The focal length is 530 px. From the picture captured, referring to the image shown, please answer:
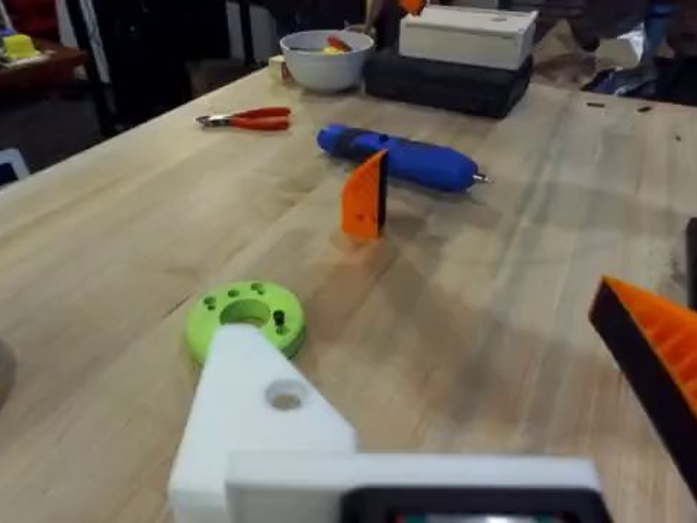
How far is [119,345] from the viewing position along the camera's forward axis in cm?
40.5

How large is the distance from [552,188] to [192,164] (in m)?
0.43

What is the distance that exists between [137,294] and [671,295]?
0.46 m

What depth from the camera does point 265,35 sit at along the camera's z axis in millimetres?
3263

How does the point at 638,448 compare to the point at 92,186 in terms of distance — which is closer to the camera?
the point at 638,448

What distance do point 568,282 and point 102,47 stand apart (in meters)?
2.63

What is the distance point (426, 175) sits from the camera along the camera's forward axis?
1.930 feet

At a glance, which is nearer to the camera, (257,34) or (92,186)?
(92,186)

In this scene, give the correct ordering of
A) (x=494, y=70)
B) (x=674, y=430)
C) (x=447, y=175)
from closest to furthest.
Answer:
(x=674, y=430) < (x=447, y=175) < (x=494, y=70)

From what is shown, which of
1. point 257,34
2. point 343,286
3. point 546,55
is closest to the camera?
point 343,286

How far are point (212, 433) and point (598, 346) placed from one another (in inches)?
14.30

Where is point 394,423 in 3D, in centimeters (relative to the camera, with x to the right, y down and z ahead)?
(3.0, 10.6, 34.5)

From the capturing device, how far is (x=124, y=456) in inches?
12.84

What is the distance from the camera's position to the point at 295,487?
98 millimetres

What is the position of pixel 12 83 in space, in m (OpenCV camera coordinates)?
(-0.867, -0.459, 1.374)

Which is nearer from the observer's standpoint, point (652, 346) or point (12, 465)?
point (652, 346)

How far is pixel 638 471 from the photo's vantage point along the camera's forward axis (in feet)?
1.04

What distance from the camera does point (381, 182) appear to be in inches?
19.42

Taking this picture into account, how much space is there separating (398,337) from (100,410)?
21.6 centimetres

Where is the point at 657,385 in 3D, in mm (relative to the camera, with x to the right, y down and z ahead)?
(95, 38, 161)

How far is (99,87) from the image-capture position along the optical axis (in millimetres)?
2621

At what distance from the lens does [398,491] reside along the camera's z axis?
0.10 m

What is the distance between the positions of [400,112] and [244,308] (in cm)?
49.5
